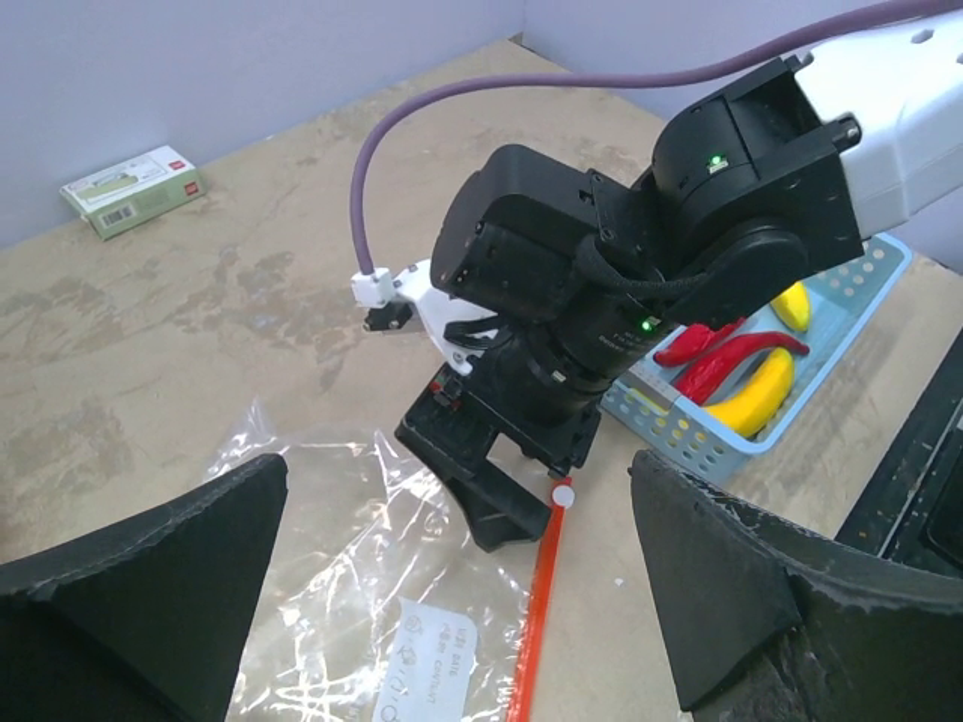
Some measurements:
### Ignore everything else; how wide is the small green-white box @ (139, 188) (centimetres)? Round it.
I'd put it at 6 centimetres.

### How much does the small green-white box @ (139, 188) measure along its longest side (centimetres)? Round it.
Somewhere around 11 centimetres.

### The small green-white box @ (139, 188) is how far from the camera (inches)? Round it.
Roughly 22 inches from the viewpoint.

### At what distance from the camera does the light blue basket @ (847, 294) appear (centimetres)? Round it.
It's roughly 56 centimetres from the lens.

